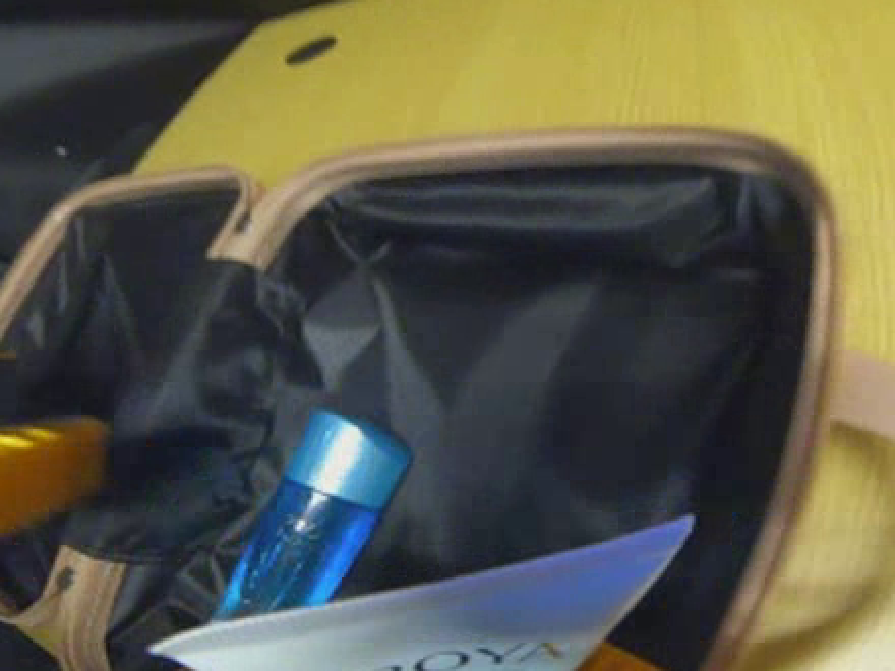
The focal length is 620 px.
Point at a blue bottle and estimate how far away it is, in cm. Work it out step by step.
Pixel: (316, 519)
Opposite edges: (262, 509), (358, 559)
Apparent size = √((358 − 262)² + (559 − 509)²) = 108 px
Real size ≈ 4.3 cm
Depth = focal length × real size / apparent size = 620 × 4.3 / 108 = 24.7 cm
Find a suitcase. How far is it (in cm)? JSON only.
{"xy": [570, 306], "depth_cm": 24.5}
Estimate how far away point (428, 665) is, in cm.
8.6
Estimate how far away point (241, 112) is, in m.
0.491
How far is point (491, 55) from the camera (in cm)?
35.4
